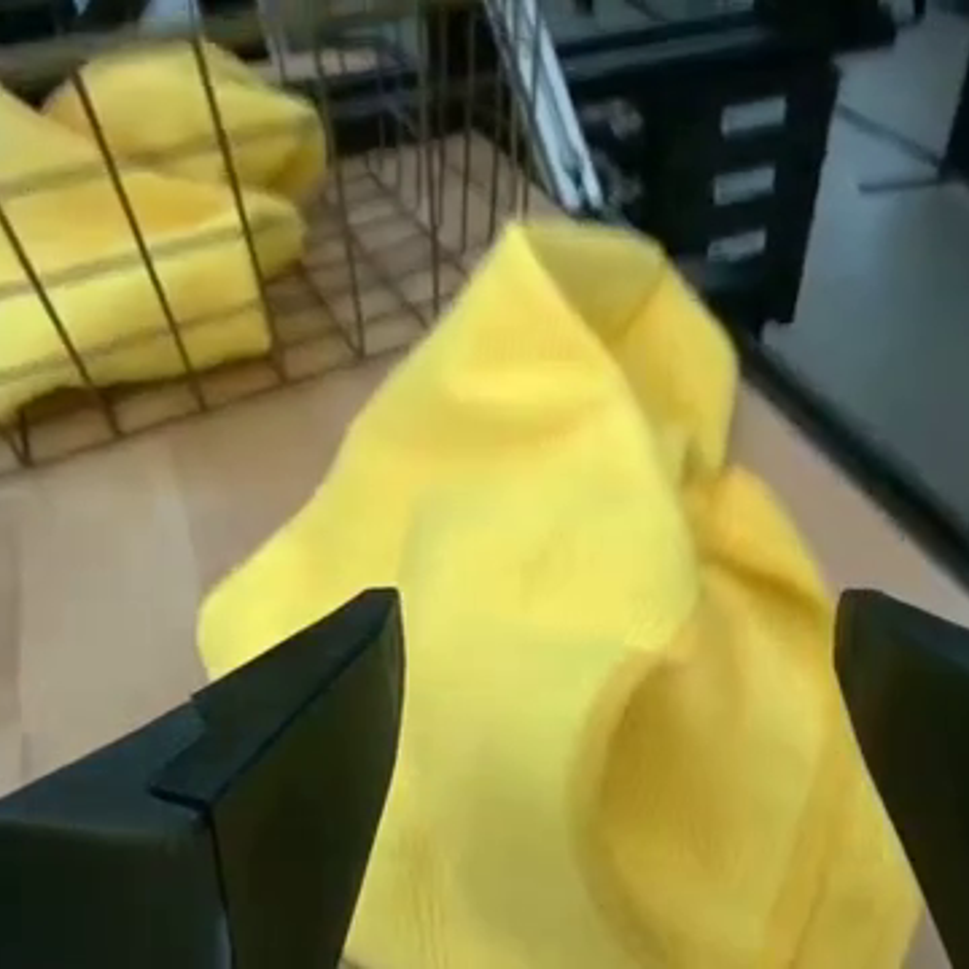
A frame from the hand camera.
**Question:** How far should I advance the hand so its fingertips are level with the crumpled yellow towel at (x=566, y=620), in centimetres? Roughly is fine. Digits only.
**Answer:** 4

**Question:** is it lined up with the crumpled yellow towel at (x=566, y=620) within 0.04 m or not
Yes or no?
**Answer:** Yes

